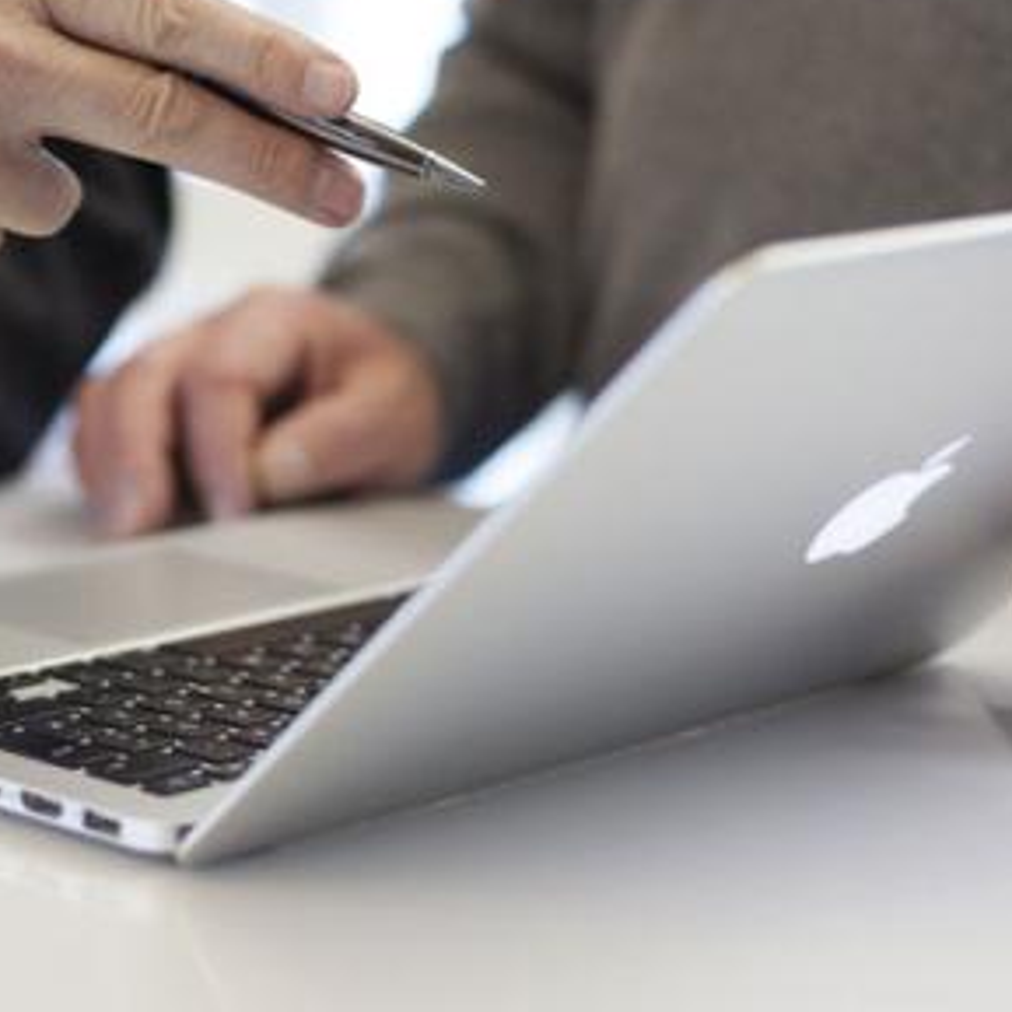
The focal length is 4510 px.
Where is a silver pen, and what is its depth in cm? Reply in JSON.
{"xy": [358, 141], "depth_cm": 100.6}
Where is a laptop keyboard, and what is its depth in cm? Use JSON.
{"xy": [155, 702], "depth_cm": 106.9}
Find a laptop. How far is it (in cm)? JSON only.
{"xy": [614, 558], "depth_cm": 94.3}
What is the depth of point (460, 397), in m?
1.504
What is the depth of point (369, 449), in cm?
143.7
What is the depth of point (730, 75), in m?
1.479
